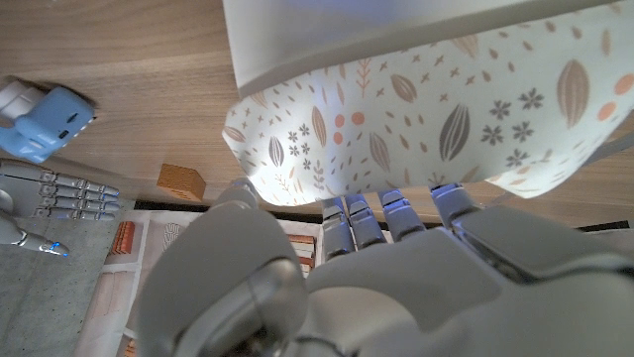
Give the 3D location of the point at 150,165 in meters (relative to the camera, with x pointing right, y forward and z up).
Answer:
(-0.311, 0.406, 0.041)

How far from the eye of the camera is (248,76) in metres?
0.14

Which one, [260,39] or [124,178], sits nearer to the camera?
[260,39]

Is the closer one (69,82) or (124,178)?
(69,82)

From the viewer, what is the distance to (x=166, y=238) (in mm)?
806

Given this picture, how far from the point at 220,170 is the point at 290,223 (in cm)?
35.4

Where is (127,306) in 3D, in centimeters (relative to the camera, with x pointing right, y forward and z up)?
(-67.4, 77.6, -38.1)

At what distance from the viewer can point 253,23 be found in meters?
0.12

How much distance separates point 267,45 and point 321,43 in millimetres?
32

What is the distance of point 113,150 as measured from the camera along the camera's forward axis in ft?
1.15

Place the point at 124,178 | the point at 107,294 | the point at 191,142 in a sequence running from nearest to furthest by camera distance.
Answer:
the point at 191,142 < the point at 124,178 < the point at 107,294

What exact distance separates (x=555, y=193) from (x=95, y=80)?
55.6 centimetres

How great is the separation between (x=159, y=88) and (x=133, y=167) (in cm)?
33.2

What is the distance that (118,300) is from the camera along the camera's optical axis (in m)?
0.76

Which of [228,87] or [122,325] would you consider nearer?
[228,87]

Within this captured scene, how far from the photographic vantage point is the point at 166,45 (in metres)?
0.14

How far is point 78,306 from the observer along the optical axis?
82.7cm

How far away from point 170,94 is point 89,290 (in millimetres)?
1101

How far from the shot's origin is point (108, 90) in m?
0.20

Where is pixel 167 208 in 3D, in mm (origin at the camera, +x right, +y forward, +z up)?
(-590, 863, -70)

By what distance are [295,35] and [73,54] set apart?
17.1 cm

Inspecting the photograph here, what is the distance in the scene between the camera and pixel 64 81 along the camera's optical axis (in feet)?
0.64

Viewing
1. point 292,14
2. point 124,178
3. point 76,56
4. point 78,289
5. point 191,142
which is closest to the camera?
point 292,14
